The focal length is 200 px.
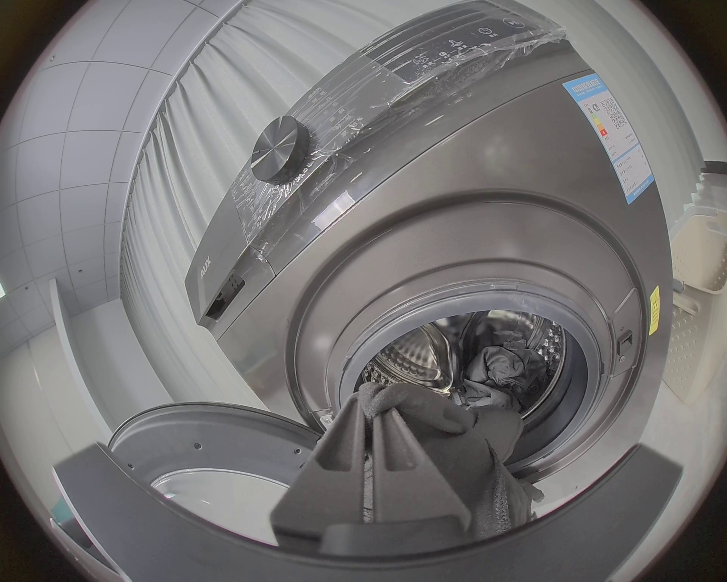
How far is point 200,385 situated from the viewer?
1.494 meters

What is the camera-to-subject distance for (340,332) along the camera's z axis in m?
0.200

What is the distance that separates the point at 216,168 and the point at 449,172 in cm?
117.6

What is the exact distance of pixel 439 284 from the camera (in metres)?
0.155

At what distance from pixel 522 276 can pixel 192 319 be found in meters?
1.773

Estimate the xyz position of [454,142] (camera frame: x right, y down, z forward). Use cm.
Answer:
(6.2, -10.2, 10.8)

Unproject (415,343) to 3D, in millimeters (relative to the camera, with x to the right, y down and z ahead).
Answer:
(135, 138, 502)

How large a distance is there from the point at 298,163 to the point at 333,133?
36 mm

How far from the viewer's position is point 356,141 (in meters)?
0.122

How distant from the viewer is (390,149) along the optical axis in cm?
12.1

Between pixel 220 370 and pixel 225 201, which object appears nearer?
pixel 225 201

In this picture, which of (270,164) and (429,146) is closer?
(429,146)

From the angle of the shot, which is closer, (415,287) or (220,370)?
(415,287)

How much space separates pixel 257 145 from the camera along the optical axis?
14.1cm

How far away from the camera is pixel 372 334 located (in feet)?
0.594

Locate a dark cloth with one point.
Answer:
(461,440)

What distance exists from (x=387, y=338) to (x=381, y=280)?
55 millimetres

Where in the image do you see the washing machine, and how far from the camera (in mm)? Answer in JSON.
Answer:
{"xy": [468, 197], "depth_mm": 121}

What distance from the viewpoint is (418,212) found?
0.136 m
